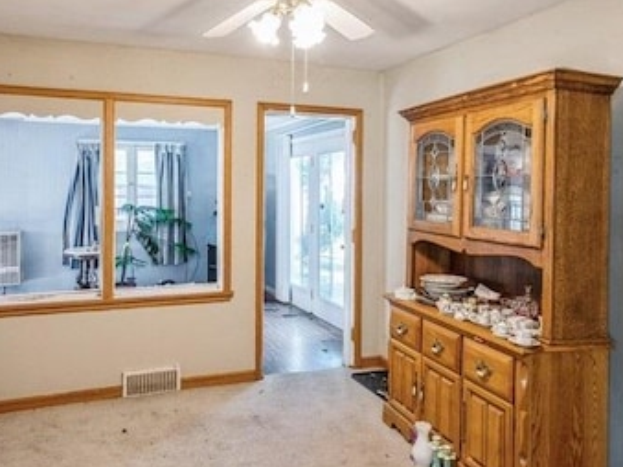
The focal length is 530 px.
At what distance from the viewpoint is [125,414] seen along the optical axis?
3469mm

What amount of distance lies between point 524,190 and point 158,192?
16.6 ft

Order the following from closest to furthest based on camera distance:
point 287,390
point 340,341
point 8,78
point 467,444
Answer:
1. point 467,444
2. point 8,78
3. point 287,390
4. point 340,341

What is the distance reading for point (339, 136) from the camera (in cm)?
559

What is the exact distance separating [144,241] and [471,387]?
4713 millimetres

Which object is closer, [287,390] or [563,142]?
[563,142]

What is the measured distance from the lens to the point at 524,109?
95.2 inches

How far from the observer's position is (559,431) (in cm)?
245

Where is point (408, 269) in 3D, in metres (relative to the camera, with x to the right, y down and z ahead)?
(0.61, 0.21, 3.47)

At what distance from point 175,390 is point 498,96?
289 centimetres

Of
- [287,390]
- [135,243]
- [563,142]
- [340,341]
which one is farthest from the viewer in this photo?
[135,243]

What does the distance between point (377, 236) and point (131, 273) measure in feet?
11.2

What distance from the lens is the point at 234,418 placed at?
3478mm

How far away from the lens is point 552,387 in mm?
2426

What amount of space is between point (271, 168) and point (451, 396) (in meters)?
5.04

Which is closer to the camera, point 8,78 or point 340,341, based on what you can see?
point 8,78

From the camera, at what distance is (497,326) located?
2.61 metres

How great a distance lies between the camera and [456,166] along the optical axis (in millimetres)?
2867

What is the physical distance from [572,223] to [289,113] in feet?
7.49

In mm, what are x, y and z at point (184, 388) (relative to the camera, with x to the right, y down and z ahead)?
(-921, 1099, 3897)

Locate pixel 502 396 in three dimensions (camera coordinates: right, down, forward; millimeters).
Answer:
(847, 714, 2513)

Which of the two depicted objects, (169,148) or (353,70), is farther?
(169,148)

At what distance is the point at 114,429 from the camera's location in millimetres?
3269
